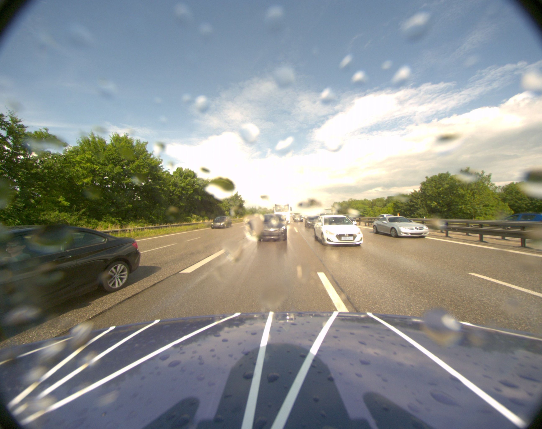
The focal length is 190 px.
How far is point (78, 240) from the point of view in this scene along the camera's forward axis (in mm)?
3532

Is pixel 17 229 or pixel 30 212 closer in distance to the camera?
pixel 17 229

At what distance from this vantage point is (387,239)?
1142cm

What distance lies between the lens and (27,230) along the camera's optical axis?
36.6 ft

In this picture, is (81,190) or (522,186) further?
(522,186)

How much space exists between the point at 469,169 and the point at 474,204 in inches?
297

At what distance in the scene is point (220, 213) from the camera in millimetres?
45113

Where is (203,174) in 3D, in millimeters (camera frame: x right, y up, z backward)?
(-12345, 7636, -34308)

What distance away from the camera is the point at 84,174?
14506 mm

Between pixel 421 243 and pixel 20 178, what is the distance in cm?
2350

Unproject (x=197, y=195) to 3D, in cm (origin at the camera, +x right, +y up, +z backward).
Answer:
(-1282, 370, -3289)

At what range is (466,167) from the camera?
38.7m

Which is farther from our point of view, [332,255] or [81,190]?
[81,190]

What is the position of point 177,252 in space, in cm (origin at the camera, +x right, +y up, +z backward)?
(-447, -170, -897)

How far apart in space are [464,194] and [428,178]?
11918 millimetres

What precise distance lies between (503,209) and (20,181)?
6507cm

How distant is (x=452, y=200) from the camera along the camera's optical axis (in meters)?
40.7

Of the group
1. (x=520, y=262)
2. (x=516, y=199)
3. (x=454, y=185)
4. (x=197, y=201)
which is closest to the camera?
(x=520, y=262)

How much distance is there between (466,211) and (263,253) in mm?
49572

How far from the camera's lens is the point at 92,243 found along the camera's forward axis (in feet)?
12.5

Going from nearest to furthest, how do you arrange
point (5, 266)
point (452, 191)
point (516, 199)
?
point (5, 266)
point (452, 191)
point (516, 199)

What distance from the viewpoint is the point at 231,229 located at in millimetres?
21805

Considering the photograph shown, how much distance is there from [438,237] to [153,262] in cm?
1566
